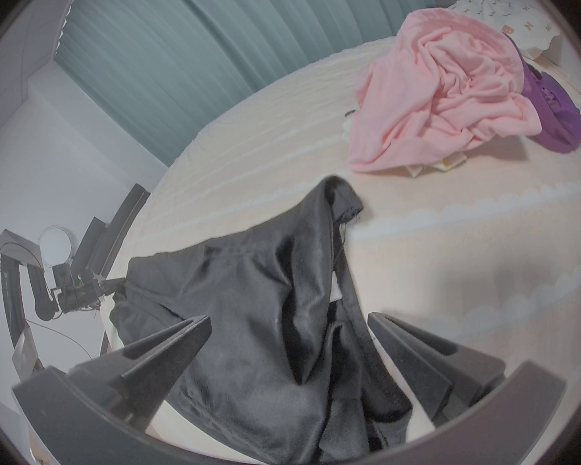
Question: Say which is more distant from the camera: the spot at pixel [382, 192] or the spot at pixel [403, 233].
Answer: The spot at pixel [382, 192]

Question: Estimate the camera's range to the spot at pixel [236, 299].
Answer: About 14.7 cm

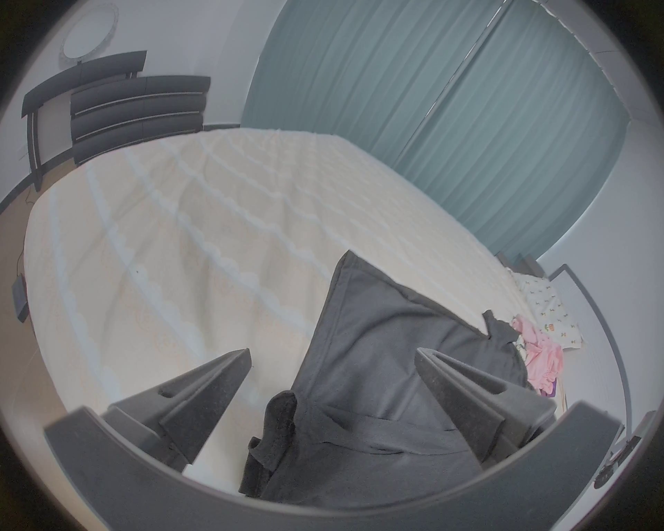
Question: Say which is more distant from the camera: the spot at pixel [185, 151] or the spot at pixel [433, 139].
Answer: The spot at pixel [433, 139]

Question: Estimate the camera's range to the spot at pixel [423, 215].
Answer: About 63.8 cm

